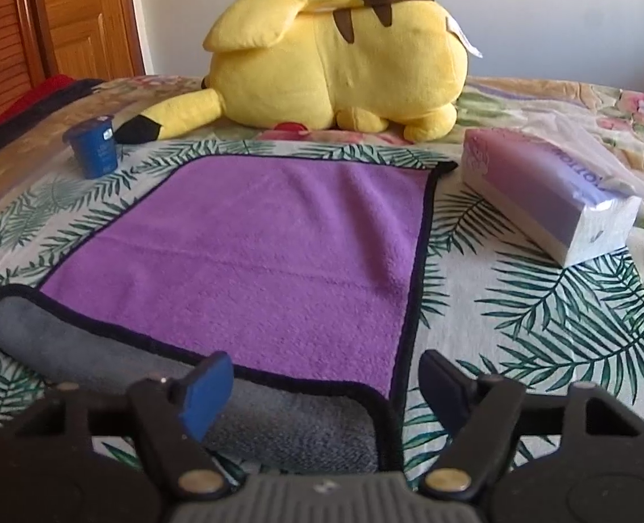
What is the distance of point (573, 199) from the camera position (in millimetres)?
253

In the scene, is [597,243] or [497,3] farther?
[497,3]

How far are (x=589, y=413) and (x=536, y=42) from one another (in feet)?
5.12

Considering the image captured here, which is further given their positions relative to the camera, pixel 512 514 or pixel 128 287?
pixel 128 287

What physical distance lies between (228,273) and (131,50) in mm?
1797

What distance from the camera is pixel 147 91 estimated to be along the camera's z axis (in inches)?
31.71

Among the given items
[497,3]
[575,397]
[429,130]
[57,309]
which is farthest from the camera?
[497,3]

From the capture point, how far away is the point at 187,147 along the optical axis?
51.0 cm

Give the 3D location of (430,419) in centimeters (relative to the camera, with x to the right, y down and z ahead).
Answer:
(5.4, 7.8, 19.3)

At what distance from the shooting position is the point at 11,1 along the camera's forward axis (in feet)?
1.97

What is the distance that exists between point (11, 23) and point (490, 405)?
3.485ft

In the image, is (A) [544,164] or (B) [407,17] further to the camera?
(B) [407,17]

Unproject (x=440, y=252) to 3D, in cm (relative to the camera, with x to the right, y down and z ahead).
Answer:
(8.8, -0.7, 30.3)

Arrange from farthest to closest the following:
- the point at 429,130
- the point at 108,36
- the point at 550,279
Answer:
the point at 108,36 > the point at 429,130 > the point at 550,279

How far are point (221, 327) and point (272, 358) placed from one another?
42mm

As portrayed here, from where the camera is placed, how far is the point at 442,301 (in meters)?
0.26

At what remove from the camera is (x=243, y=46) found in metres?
0.51

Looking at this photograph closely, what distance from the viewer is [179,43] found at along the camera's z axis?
1.63 metres

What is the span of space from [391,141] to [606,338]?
396 millimetres

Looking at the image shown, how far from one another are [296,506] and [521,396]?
0.186 ft

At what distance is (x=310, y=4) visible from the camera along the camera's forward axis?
0.51m

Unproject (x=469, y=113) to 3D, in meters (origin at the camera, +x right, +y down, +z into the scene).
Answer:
(0.230, -0.230, 0.599)

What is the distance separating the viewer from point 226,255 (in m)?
0.31
